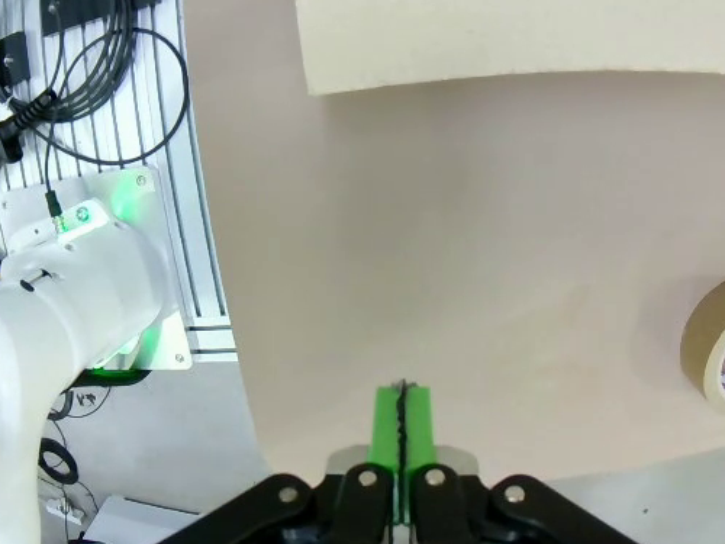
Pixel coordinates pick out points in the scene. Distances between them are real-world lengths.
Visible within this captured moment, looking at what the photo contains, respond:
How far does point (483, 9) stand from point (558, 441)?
1.199 ft

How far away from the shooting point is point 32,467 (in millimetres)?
322

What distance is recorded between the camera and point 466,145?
34.7cm

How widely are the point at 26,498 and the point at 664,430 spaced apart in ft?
1.794

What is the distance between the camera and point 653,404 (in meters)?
0.407

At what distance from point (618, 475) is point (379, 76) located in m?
1.746

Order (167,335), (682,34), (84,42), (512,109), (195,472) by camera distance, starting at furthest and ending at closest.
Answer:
(195,472)
(167,335)
(84,42)
(512,109)
(682,34)

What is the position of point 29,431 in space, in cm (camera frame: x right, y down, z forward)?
(-25.2, 12.0, 32.1)

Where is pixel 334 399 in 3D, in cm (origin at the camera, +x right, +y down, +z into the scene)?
(-2.4, 10.6, 42.3)

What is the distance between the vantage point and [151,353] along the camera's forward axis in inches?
22.74

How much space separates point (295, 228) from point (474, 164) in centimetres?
13.7

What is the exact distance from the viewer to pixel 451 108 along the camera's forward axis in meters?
0.339

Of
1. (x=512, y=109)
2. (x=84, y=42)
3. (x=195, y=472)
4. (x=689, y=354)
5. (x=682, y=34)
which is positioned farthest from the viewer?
(x=195, y=472)

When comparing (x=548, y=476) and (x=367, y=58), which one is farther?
(x=548, y=476)

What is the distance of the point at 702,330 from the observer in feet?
1.165

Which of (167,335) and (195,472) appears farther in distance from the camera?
(195,472)

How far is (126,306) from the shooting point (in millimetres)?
486

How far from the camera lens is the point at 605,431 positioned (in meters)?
0.419

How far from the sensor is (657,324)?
38.1cm

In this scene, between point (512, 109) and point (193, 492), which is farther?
point (193, 492)

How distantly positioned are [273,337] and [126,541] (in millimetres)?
1546

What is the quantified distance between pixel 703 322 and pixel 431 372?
0.232 meters

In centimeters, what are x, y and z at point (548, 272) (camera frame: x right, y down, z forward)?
(14.0, 0.0, 37.3)
